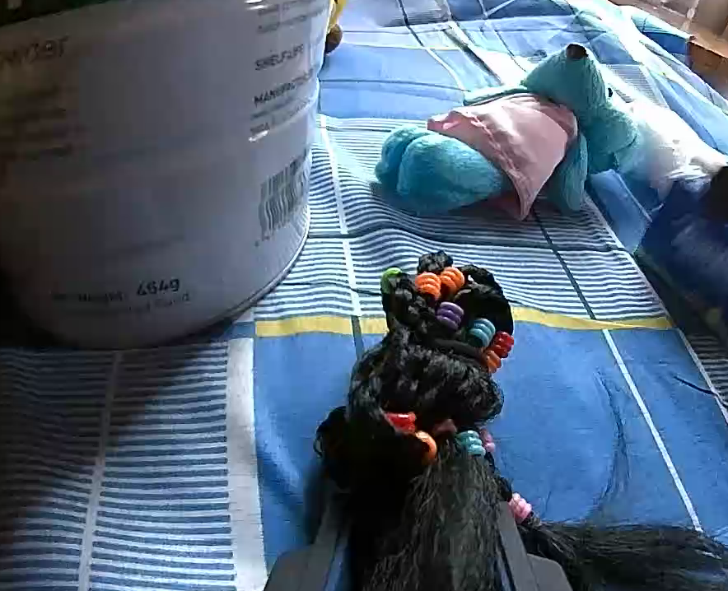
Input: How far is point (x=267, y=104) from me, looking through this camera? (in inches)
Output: It's roughly 5.0in from the lens.
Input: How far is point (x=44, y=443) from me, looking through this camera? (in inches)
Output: It's roughly 4.7in from the lens.
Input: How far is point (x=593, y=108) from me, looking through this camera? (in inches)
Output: It's roughly 8.9in from the lens.
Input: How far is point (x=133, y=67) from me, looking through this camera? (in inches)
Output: It's roughly 3.7in from the lens.
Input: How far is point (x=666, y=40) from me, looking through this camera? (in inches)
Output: It's roughly 27.3in from the lens.
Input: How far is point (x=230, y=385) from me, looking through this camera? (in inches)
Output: It's roughly 5.6in from the lens.
